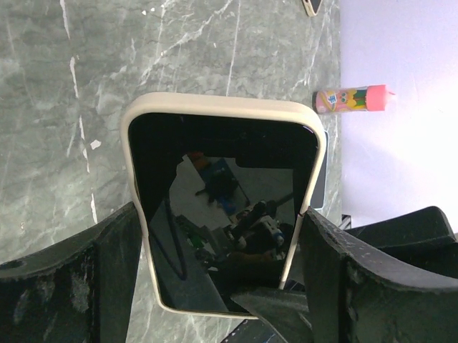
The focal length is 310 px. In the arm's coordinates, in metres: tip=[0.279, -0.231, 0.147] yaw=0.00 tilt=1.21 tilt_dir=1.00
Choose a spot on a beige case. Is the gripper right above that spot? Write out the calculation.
Beige case: at (156, 103)
Spot straight below the gripper: (224, 209)
Offset right in the image: about -0.050 m
Offset up in the image: about 0.040 m
Image right, in the arm's axes = (cos(yaw), sin(yaw)) = (cos(0.00), sin(0.00)) = (1.000, 0.000)
Image up, in the arm's axes = (-sin(yaw), cos(yaw)) = (0.000, 1.000)
Move = offset right * image right + offset up * image up = -0.050 * (1.000, 0.000) + 0.040 * (0.000, 1.000) = (-0.050, 0.040) m
New position = tip + move = (0.279, -0.231) + (-0.050, 0.040) = (0.229, -0.191) m
Distance to move = sqrt((-0.050)^2 + 0.040^2) = 0.064 m
Lined up (within 0.02 m)? 0.064 >= 0.02, so no
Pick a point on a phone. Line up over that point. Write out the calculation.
Phone: at (223, 153)
Spot straight below the gripper: (224, 209)
Offset right in the image: about -0.026 m
Offset up in the image: about 0.024 m
Image right, in the arm's axes = (cos(yaw), sin(yaw)) = (cos(0.00), sin(0.00)) = (1.000, 0.000)
Image up, in the arm's axes = (-sin(yaw), cos(yaw)) = (0.000, 1.000)
Move = offset right * image right + offset up * image up = -0.026 * (1.000, 0.000) + 0.024 * (0.000, 1.000) = (-0.026, 0.024) m
New position = tip + move = (0.279, -0.231) + (-0.026, 0.024) = (0.253, -0.207) m
Distance to move = sqrt((-0.026)^2 + 0.024^2) = 0.035 m
Lined up already (within 0.02 m)? 0.035 >= 0.02, so no
